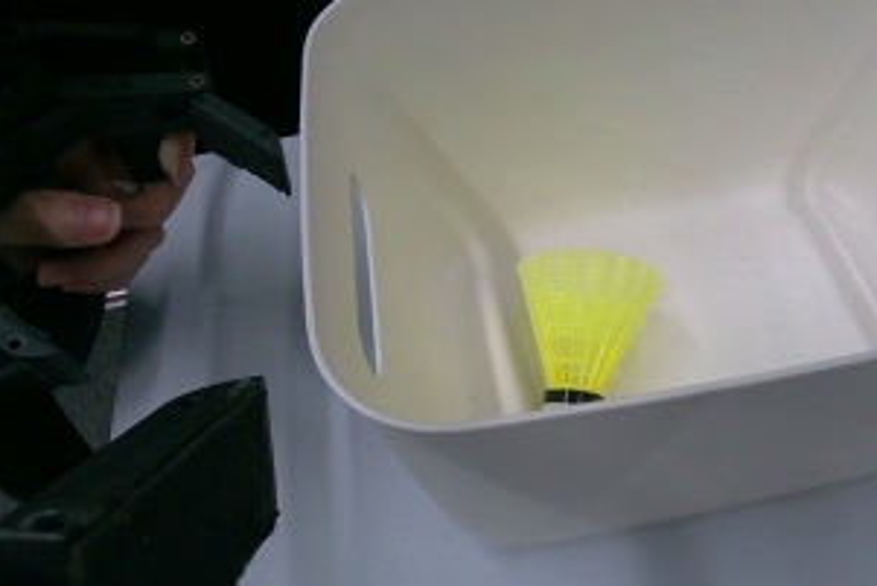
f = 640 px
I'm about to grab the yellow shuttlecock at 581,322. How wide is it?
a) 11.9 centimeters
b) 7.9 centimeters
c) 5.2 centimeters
c
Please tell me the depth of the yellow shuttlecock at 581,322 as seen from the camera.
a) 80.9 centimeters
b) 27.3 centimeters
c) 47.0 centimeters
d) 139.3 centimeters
b
